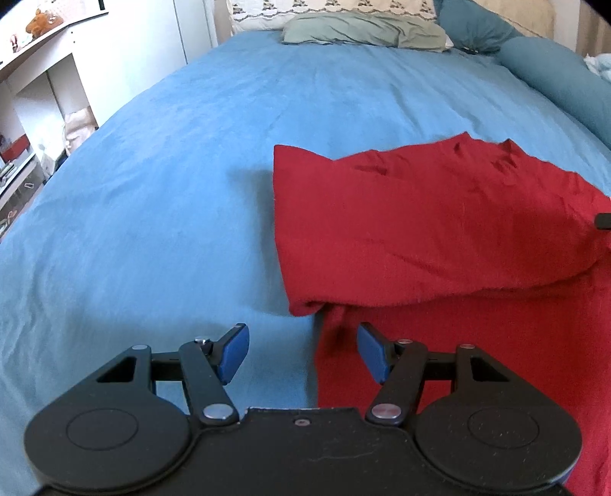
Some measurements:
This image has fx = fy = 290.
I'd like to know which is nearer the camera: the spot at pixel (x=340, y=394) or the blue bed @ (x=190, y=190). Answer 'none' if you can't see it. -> spot at pixel (x=340, y=394)
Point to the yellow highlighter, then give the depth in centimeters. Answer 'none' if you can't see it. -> none
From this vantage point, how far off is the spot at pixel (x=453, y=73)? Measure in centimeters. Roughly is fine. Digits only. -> 49
